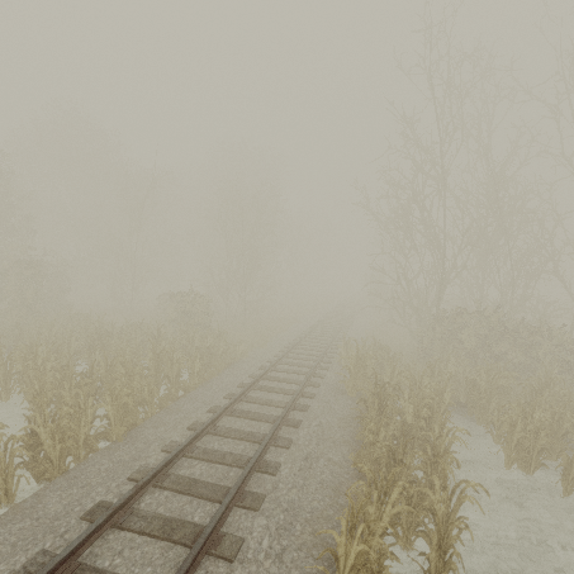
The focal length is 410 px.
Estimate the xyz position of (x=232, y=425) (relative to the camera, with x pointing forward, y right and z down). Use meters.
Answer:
(9.83, -1.40, 3.49)

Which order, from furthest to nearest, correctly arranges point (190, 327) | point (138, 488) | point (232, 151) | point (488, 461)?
point (232, 151) > point (190, 327) > point (488, 461) > point (138, 488)

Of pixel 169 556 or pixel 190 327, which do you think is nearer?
pixel 169 556

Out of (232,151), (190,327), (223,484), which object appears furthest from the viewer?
(232,151)

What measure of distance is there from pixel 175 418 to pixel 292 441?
3257 mm

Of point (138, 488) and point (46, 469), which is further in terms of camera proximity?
point (46, 469)

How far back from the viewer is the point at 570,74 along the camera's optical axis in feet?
70.3

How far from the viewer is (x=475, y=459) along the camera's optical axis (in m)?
11.0

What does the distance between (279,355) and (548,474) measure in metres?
10.1

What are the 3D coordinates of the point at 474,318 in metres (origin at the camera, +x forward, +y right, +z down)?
(19.36, 8.41, 1.55)

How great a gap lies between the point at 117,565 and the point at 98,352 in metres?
10.5

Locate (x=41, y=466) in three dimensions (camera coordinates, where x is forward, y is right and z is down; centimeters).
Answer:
(783, -521, 382)

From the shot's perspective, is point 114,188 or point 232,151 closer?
point 114,188

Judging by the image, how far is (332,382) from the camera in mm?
14599

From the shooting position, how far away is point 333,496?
7.41 metres

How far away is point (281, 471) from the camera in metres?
7.77

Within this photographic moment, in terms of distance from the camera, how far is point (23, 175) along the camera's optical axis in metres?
33.7

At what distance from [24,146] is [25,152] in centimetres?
284

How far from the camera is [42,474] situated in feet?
25.0

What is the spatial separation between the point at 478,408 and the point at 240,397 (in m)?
7.64

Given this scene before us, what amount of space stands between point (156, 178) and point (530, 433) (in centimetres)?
2532
